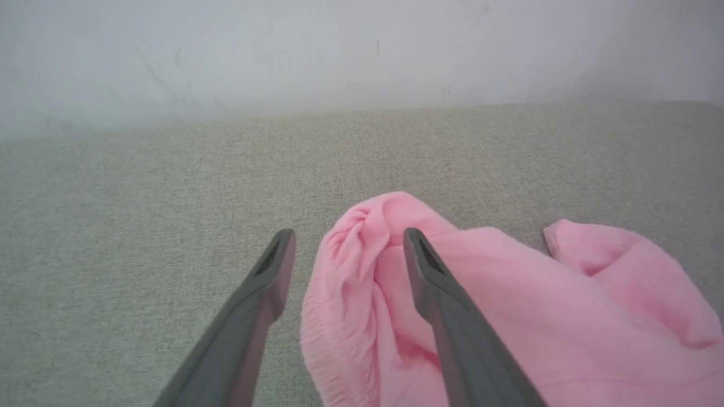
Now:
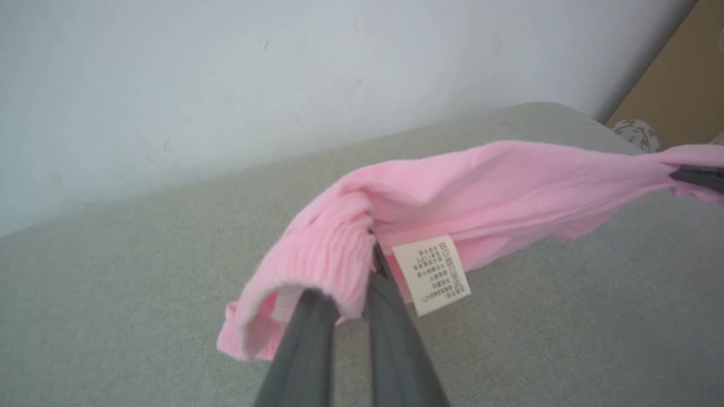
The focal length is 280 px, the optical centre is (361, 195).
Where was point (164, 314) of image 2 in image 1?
[96, 393]
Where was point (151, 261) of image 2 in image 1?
[97, 262]
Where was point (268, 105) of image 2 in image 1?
[333, 20]
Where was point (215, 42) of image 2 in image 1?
out of view
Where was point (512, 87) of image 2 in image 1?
[660, 72]
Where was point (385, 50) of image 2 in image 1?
out of view
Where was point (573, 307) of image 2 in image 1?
out of view
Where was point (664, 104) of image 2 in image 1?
out of view
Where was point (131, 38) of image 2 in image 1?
out of view
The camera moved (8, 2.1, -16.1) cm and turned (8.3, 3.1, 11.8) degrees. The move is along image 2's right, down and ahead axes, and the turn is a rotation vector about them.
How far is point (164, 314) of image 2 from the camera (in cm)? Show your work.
In image 1: (96, 393)
Lens distortion: too large to triangulate
Depth by eye ≈ 26.1 cm
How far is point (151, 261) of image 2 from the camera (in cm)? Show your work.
In image 1: (97, 262)
Lens distortion: too large to triangulate
Depth by eye ≈ 30.3 cm
